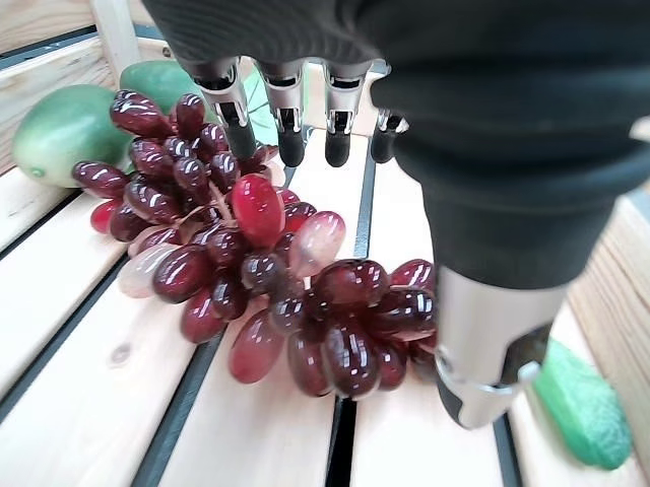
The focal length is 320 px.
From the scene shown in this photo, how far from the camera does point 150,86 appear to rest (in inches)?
10.92

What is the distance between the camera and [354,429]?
0.472 feet

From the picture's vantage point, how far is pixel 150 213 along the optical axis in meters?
0.172

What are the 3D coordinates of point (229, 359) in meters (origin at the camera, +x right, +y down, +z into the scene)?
(-0.046, 0.044, 0.144)

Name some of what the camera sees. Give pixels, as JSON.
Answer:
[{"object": "mango", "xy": [61, 126]}, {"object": "grapes", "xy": [265, 273]}]

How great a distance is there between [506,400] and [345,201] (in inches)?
8.22

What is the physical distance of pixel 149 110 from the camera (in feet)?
0.625

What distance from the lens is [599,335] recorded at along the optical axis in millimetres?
184

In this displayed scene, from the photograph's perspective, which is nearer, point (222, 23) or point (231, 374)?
point (222, 23)

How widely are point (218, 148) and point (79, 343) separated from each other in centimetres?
12.7

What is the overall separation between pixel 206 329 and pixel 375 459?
3.65 inches

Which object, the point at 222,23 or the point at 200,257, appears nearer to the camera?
the point at 222,23

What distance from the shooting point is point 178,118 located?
7.70 inches

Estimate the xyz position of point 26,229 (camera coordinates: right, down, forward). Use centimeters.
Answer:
(-20.1, -2.1, 20.8)

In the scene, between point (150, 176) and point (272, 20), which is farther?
point (150, 176)

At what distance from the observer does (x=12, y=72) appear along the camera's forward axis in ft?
0.755

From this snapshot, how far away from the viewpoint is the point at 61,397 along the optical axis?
0.139m

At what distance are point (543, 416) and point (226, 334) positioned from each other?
0.534 ft
